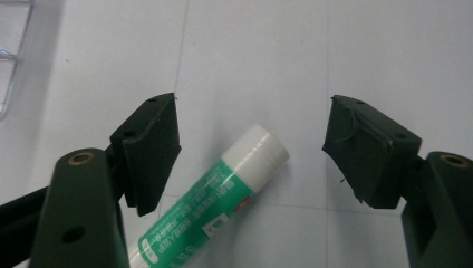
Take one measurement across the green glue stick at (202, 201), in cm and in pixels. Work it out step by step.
Real span ≈ 2.3 cm
Endpoints: (190, 189), (224, 223)
Span in pixels = √((224 - 190)² + (223 - 189)²) = 48 px
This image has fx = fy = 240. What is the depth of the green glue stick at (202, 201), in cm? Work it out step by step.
Distance from the camera = focal length · real span / span in pixels = 240 · 2.3 / 48 = 11.5 cm
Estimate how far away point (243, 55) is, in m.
0.155
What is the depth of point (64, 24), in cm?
17.0
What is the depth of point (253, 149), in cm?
11.7
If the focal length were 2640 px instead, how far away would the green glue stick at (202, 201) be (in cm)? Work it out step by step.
Distance from the camera = focal length · real span / span in pixels = 2640 · 2.3 / 48 = 126.5 cm
